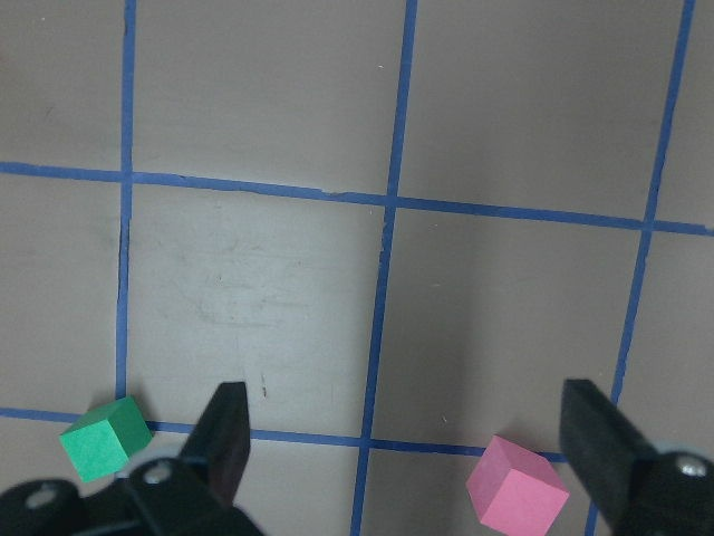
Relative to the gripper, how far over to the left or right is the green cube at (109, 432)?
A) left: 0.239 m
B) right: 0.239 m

A)

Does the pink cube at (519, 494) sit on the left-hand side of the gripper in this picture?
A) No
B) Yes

A)

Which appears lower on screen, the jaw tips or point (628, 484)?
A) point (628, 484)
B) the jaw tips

A)

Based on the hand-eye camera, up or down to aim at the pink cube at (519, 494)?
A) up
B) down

B)

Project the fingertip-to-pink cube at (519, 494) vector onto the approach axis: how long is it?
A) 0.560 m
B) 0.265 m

B)

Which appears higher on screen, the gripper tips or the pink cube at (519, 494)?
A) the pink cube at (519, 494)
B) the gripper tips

B)

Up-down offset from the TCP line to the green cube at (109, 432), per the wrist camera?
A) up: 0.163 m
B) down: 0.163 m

B)

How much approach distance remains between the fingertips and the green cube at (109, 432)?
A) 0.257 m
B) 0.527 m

A)

